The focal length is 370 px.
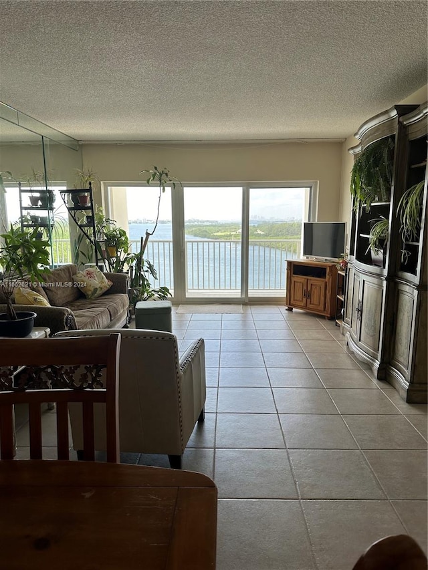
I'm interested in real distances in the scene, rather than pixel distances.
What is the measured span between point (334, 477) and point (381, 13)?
8.32 ft

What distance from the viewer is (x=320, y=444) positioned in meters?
2.33

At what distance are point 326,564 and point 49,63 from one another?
3412 millimetres

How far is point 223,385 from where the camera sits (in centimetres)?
315

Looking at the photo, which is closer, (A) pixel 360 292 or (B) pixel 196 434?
(B) pixel 196 434

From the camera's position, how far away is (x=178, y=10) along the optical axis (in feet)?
6.55

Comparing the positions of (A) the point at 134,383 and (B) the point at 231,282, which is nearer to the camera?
(A) the point at 134,383

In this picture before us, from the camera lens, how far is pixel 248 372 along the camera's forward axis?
3410 mm

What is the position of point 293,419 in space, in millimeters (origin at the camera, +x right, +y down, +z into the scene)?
(555, 941, 2615)

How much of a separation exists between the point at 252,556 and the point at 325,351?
2.65 metres

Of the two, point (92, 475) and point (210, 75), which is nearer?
point (92, 475)

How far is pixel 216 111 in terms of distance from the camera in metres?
3.92

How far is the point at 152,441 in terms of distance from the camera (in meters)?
2.00

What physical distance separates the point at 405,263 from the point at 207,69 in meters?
2.19

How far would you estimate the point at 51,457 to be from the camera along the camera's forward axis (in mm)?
2221

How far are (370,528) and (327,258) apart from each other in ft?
13.0

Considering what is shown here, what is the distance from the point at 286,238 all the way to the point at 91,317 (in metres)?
3.69

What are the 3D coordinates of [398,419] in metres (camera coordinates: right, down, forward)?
(1.29, 0.94, 2.61)

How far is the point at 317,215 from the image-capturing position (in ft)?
18.9

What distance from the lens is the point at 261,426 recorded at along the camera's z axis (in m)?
2.53

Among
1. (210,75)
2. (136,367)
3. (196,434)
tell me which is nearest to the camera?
(136,367)

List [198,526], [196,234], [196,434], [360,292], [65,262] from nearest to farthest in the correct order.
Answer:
[198,526]
[196,434]
[360,292]
[65,262]
[196,234]

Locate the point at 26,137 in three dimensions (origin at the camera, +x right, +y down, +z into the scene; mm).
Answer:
(-2063, -1626, 4109)
